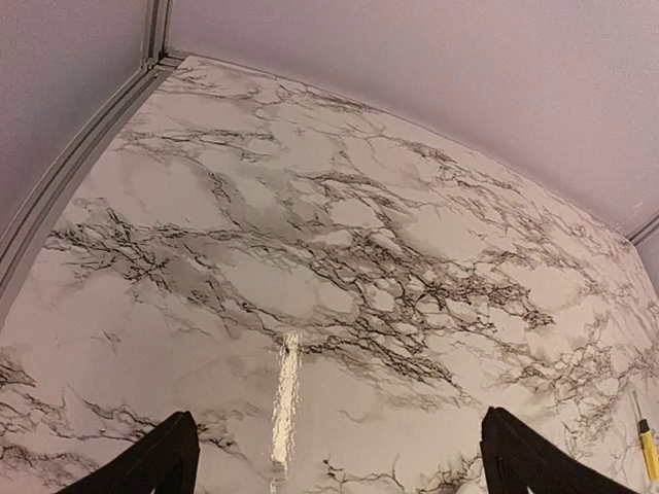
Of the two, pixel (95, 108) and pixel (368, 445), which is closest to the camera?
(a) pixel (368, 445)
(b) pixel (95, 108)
(a) pixel (368, 445)

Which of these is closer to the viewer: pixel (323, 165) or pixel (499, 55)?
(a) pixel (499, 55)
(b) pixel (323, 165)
(b) pixel (323, 165)

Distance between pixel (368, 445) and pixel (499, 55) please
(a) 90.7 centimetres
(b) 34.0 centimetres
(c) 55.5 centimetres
(c) 55.5 centimetres

